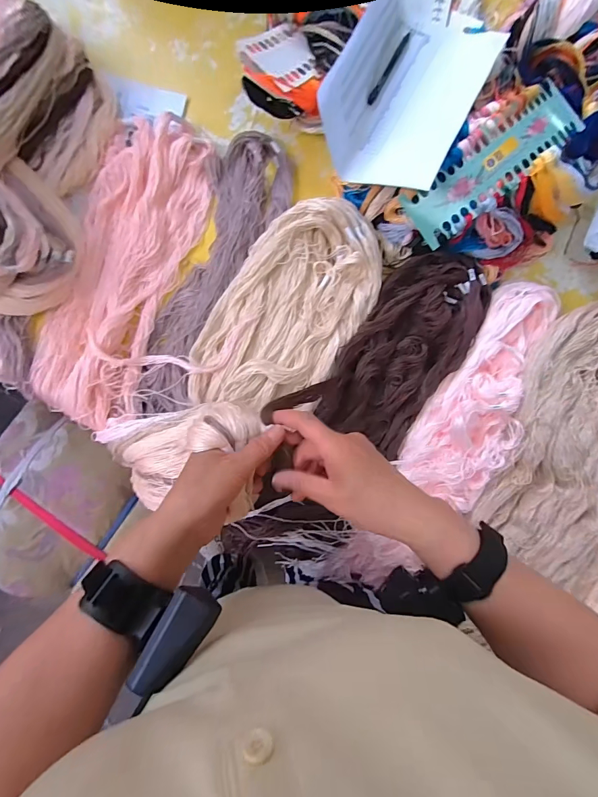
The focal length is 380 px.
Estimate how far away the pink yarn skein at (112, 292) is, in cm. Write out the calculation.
Edge pixels: (180, 124), (66, 416)
Actual size parallel to the image plane ≈ 40.2 cm
Size in the image = √((180 - 66)² + (416 - 124)²) = 313 px
Depth = focal length × actual size / size in the image = 380 × 40.2 / 313 = 48.8 cm
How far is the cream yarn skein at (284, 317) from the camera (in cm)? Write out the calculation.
Edge pixels: (346, 200), (210, 402)
Actual size parallel to the image plane ≈ 31.7 cm
Size in the image = √((346 - 210)² + (402 - 200)²) = 244 px
Depth = focal length × actual size / size in the image = 380 × 31.7 / 244 = 49.4 cm
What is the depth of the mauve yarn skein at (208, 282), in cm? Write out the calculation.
Edge pixels: (270, 136), (159, 413)
Actual size parallel to the image plane ≈ 39.1 cm
Size in the image = √((270 - 159)² + (413 - 136)²) = 298 px
Depth = focal length × actual size / size in the image = 380 × 39.1 / 298 = 49.9 cm
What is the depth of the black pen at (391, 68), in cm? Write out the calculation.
Edge pixels: (411, 32), (367, 105)
Actual size parallel to the image plane ≈ 11.5 cm
Size in the image = √((411 - 367)² + (105 - 32)²) = 85 px
Depth = focal length × actual size / size in the image = 380 × 11.5 / 85 = 51.4 cm
